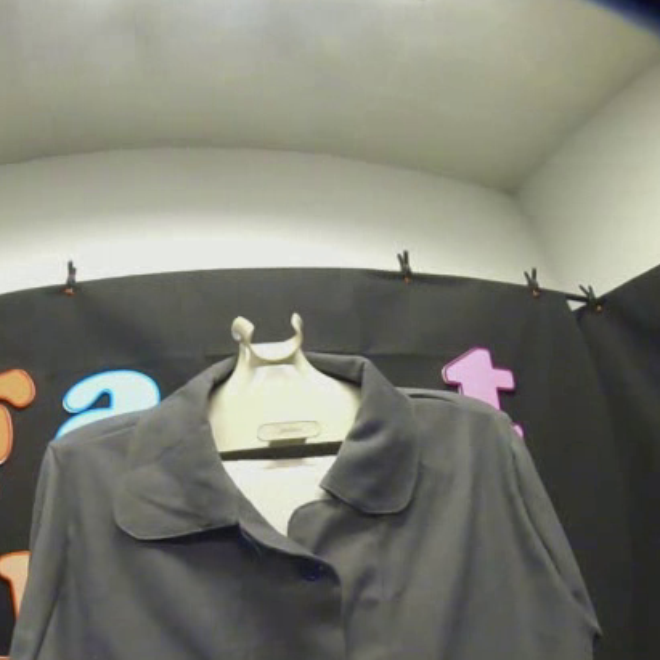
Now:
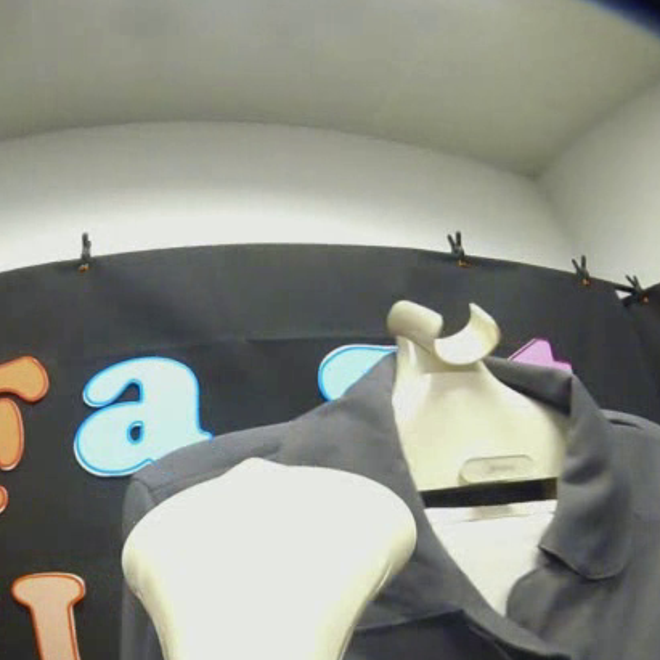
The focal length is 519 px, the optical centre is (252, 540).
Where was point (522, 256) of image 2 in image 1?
[480, 271]
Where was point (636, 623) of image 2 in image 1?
[422, 559]
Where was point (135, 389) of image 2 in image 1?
[106, 397]
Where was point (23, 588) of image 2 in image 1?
[5, 564]
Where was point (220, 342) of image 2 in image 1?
[181, 358]
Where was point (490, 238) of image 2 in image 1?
[460, 257]
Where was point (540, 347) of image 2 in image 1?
[478, 356]
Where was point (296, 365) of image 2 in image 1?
hidden
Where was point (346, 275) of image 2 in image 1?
[297, 295]
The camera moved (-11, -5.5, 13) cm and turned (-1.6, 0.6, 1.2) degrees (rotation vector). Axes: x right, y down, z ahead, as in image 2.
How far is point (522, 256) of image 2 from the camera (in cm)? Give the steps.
Match in image 1: (480, 271)
Lens distortion: too large to triangulate
Estimated depth ≈ 112.2 cm
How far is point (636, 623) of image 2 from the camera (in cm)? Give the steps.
Match in image 1: (422, 559)
Lens distortion: too large to triangulate
Estimated depth ≈ 24.8 cm
